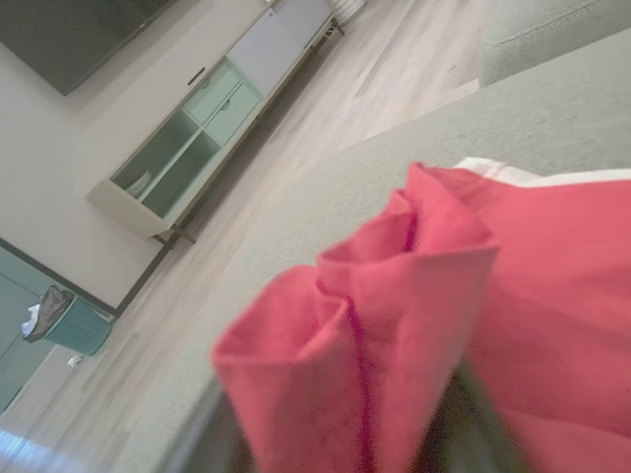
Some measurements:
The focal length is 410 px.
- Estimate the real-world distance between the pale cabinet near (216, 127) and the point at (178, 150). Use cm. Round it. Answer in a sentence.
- A string stretched from the pale cabinet near (216, 127) to the point at (178, 150) would measure 25 cm.
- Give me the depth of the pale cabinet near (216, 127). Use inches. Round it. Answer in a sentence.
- From the viewpoint of this photo, the pale cabinet near (216, 127) is 91 in away.
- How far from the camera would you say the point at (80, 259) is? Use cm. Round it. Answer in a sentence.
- The estimated depth of the point at (80, 259) from the camera is 210 cm.
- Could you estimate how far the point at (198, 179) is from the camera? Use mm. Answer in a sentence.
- The distance between the lens and the point at (198, 179) is 2215 mm.
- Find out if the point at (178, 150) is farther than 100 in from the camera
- No
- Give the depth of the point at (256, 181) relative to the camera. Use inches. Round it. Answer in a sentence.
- The point at (256, 181) lies at roughly 83 in from the camera.
